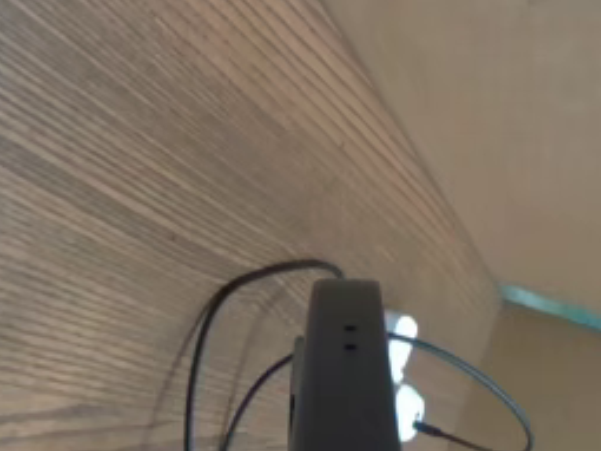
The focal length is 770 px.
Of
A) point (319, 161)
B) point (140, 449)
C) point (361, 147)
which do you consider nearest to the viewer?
point (140, 449)

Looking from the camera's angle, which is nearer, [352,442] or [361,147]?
[352,442]

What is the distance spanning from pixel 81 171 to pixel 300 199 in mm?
193

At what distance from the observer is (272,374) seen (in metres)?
0.495

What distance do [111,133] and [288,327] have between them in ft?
0.761

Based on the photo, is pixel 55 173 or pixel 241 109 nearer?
pixel 55 173

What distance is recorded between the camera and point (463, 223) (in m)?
0.800

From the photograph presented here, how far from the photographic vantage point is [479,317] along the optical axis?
98.4 centimetres

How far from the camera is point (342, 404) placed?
100 mm

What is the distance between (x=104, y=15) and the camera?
1.059 feet

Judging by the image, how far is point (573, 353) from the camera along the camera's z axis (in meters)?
1.008

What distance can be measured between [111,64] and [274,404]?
296 millimetres

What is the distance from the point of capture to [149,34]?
34.7cm

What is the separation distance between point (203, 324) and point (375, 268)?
0.234 meters

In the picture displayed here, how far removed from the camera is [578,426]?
0.975 meters

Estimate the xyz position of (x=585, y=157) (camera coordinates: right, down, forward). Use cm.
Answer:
(19.8, -4.7, 53.5)

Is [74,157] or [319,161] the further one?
[319,161]

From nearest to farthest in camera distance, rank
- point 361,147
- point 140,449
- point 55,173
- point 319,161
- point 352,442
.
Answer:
point 352,442 → point 55,173 → point 140,449 → point 319,161 → point 361,147

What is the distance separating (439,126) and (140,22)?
0.300 m

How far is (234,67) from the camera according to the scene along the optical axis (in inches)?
15.96

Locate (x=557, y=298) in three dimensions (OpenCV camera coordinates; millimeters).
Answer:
(324, 93, 957)

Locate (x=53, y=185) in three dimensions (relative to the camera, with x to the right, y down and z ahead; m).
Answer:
(-0.102, -0.016, 0.319)

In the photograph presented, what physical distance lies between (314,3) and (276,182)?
0.106 meters
